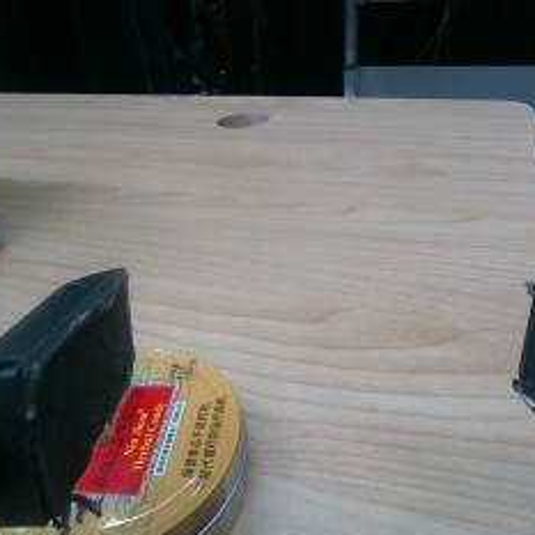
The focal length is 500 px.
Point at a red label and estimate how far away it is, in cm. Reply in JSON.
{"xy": [113, 476], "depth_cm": 12.6}
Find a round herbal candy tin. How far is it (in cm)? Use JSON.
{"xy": [157, 487], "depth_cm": 12.2}
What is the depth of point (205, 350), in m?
0.199
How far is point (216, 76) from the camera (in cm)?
192.7
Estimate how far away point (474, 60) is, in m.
1.634
